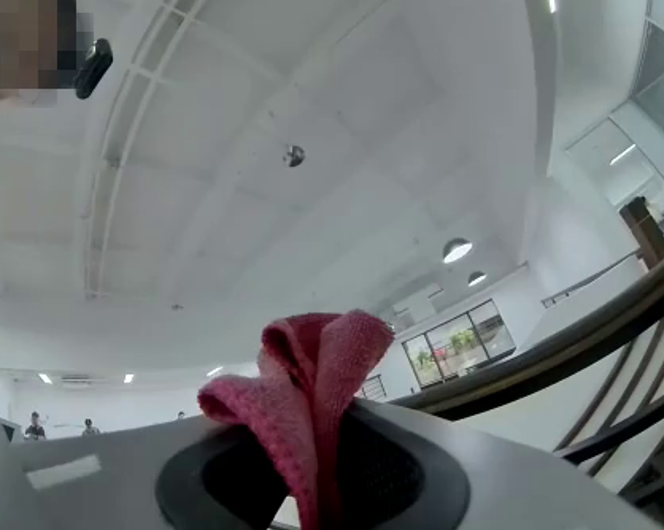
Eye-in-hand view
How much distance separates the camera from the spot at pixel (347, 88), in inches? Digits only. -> 81.5
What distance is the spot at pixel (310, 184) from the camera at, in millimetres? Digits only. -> 2962
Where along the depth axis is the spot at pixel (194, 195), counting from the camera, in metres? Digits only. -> 2.482
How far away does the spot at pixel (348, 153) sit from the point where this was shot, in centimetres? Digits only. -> 273.7
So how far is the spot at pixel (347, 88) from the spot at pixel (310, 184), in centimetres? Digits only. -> 121.9
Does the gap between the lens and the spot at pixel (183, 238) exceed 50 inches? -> Yes
